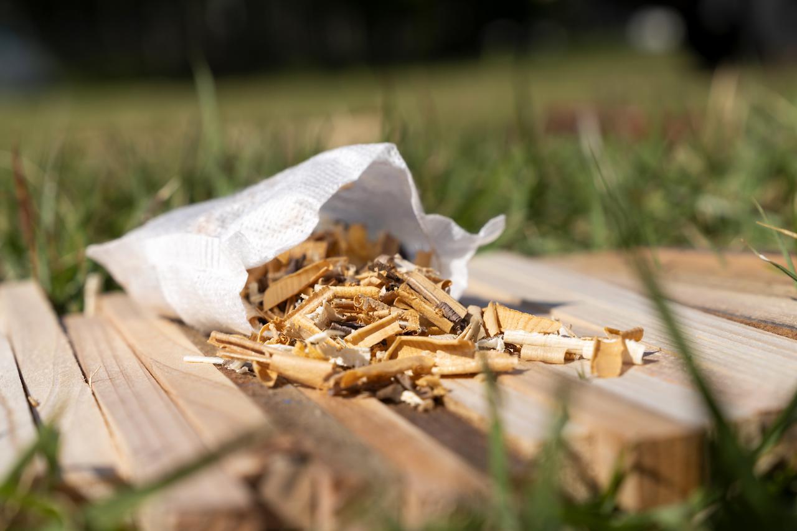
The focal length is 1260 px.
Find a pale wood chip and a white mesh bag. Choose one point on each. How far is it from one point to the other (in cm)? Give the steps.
Pale wood chip: at (383, 371), depth ≈ 21.7 cm
White mesh bag: at (272, 226), depth ≈ 25.3 cm
Difference in the image plane ≈ 3.5 cm
Depth difference = 25.3 - 21.7 = 3.6 cm
Straight-line distance = √(difference in the image plane² + depth difference²) = √(3.5² + 3.6²) = 5.0 cm
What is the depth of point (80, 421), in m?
0.209
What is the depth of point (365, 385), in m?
0.220
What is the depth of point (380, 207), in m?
0.291
